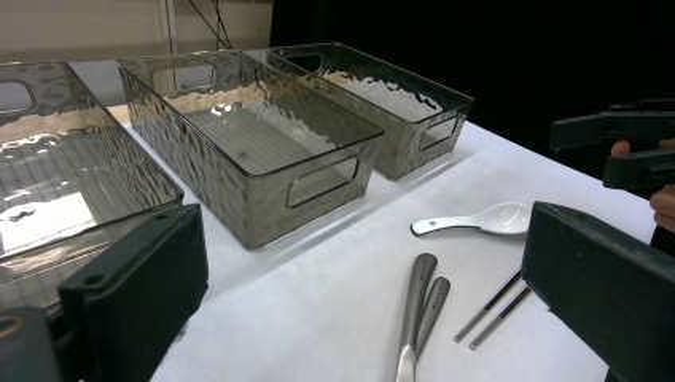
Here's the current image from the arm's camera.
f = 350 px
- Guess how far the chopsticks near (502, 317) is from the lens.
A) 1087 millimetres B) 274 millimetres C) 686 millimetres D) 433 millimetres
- B
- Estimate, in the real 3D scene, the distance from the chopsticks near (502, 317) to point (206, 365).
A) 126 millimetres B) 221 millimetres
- B
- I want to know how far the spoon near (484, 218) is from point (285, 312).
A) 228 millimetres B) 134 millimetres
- A
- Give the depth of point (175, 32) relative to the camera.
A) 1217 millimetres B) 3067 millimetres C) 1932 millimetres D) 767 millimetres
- A
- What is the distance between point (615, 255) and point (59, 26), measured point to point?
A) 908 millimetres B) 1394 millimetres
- B
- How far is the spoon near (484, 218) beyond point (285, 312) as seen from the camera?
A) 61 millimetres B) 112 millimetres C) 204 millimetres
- B
